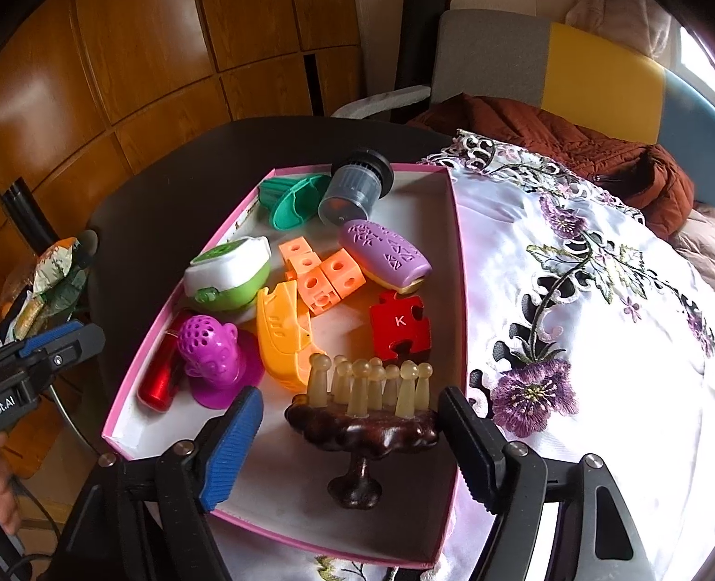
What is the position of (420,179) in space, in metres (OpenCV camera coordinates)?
(0.063, -0.111, 0.268)

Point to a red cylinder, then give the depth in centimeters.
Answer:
(159, 378), 13.9 centimeters

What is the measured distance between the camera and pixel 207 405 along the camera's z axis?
0.148 meters

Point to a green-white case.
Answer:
(227, 272)

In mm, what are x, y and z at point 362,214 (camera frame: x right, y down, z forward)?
(4, -58, 218)

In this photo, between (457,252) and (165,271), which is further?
(165,271)

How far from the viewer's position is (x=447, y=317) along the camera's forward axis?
0.175 metres

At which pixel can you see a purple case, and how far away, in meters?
[385,256], 0.180 meters

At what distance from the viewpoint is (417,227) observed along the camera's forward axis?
9.31 inches

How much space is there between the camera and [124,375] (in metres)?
0.173

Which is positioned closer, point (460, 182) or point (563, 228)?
point (563, 228)

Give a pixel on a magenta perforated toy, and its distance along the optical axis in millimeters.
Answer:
[209,350], 134 millimeters

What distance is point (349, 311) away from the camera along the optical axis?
0.187 metres

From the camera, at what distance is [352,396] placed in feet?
0.333

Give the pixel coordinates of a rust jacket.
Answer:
(563, 138)

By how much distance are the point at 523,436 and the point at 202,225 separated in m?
0.358

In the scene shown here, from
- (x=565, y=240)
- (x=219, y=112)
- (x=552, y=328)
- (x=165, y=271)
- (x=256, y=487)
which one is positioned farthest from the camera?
(x=219, y=112)

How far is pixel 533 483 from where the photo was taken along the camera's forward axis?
2.03 inches

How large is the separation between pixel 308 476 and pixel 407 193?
0.255 m

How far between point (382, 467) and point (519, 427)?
0.078 m

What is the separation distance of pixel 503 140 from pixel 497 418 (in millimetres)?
579

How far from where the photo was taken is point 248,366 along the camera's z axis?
164mm

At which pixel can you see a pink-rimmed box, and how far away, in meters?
(455, 246), 0.186 meters
